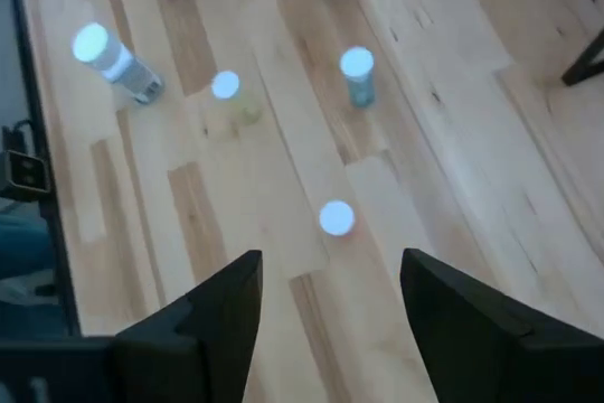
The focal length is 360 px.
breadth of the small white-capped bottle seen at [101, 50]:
3.7cm.
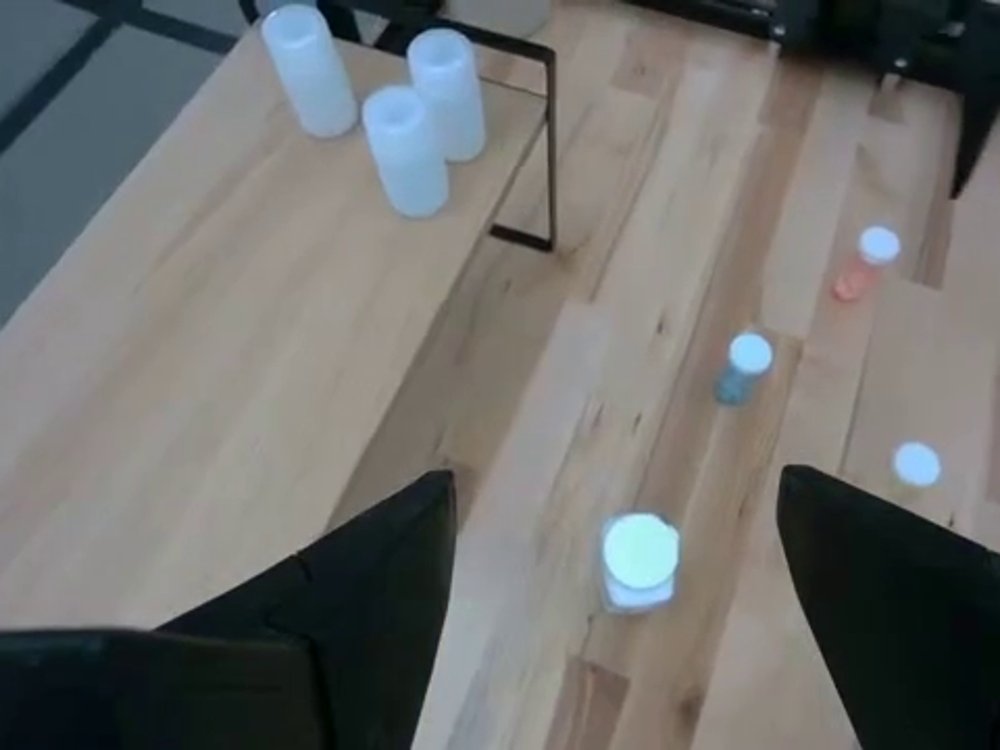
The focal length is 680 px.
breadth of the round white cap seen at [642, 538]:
3.8cm.
